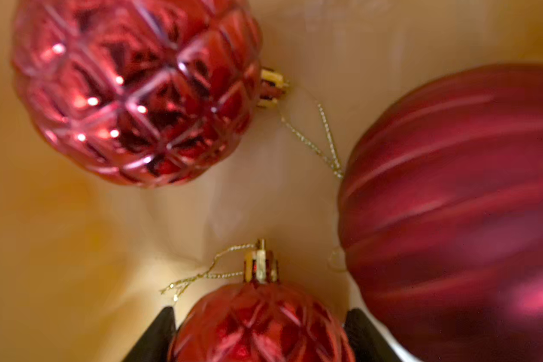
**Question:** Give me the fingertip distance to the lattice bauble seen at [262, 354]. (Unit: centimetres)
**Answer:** 3.8

